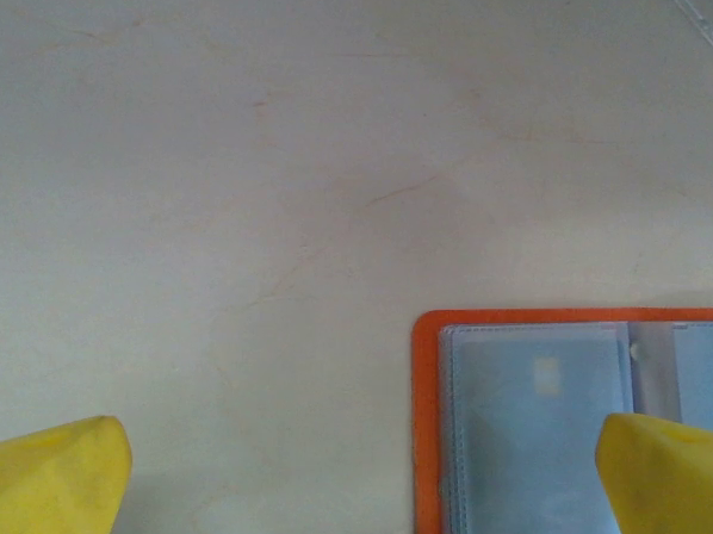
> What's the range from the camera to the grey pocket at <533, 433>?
13.8 cm
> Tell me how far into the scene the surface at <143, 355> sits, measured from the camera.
12.7 cm
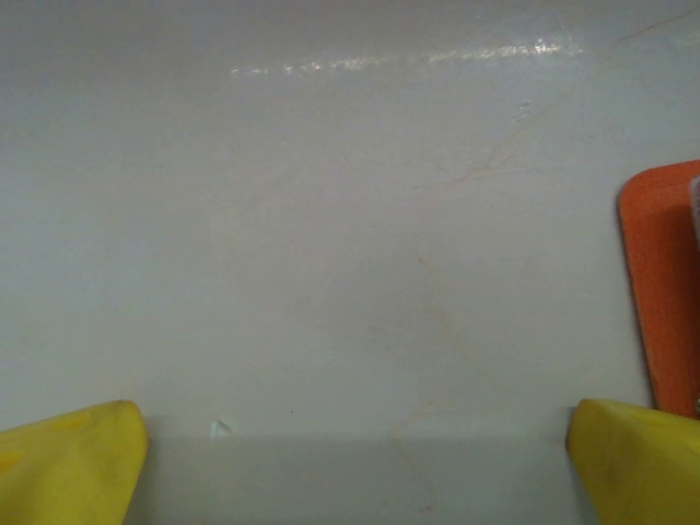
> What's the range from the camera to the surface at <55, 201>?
10.5 cm
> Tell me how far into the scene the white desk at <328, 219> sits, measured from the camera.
9.9 cm
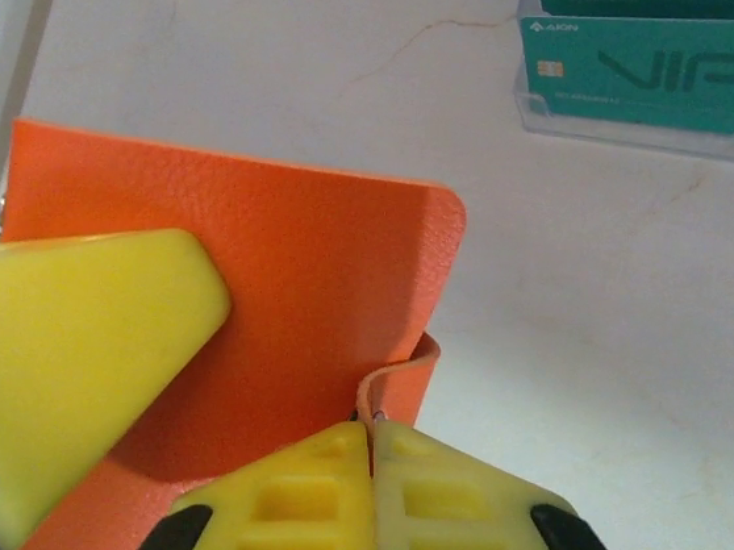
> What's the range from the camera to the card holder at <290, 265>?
8.7 cm
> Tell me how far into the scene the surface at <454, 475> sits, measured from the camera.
7.2 cm
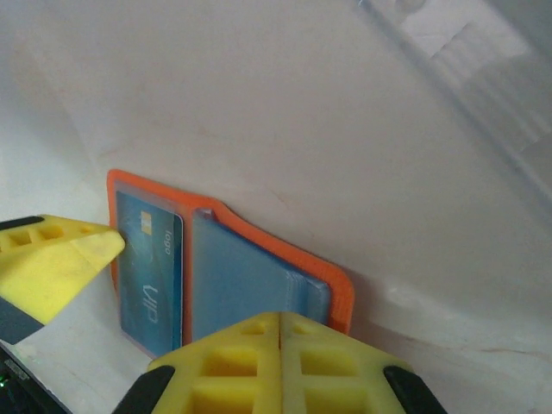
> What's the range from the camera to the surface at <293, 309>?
11.6 cm
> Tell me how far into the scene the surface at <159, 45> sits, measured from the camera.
13.8 cm
